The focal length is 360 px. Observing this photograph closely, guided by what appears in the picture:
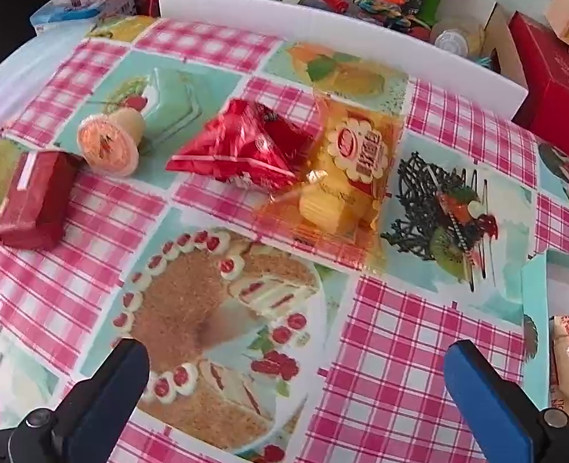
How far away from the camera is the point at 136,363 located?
0.095m

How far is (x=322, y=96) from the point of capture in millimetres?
259

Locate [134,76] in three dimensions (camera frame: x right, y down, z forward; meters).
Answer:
(-0.127, -0.131, 0.262)

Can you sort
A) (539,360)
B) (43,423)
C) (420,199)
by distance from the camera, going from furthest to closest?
1. (420,199)
2. (539,360)
3. (43,423)

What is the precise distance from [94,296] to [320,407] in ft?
0.450

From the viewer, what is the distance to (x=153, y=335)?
17.3cm

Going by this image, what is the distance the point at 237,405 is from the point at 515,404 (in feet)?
0.426

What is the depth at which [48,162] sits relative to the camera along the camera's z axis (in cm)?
19.3

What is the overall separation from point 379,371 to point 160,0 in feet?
1.381

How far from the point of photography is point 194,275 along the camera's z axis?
0.192m

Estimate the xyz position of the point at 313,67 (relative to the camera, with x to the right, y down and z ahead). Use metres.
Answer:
(0.023, -0.136, 0.273)

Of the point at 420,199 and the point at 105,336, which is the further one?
the point at 420,199

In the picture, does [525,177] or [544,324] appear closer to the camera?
[544,324]

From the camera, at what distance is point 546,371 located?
0.146 m

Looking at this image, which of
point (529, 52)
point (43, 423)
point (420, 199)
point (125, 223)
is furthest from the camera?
point (529, 52)

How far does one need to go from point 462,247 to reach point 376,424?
0.417ft

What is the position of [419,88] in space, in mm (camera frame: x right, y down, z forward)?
(116, -124, 275)

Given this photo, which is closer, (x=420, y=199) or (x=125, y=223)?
(x=125, y=223)

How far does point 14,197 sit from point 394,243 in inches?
9.70

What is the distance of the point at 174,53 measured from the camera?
0.897ft

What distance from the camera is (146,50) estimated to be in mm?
275

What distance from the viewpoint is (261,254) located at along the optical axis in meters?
0.203

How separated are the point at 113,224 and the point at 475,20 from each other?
59.1 cm
